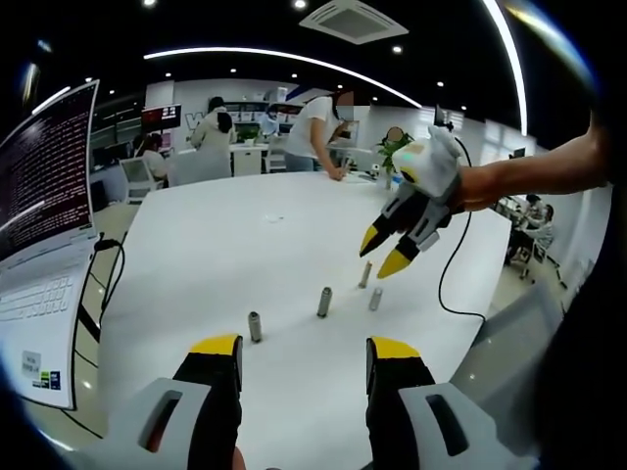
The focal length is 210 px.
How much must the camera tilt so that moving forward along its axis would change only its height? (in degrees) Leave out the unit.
62
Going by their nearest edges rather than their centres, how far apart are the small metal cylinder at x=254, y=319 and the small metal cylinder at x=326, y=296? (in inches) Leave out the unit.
3.7
